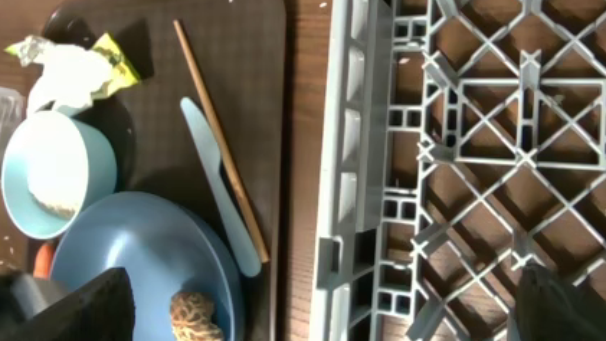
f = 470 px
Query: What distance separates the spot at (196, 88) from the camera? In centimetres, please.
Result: 43.3 centimetres from the camera.
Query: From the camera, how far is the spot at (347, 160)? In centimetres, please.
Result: Approximately 29.0 centimetres.
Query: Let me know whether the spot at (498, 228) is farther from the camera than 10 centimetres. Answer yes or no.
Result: Yes
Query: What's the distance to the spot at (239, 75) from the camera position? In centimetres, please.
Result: Close to 41.4 centimetres.
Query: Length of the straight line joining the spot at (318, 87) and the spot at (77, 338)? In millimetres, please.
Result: About 320 millimetres apart.
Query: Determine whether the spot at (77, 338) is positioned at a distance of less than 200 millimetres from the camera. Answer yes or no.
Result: Yes
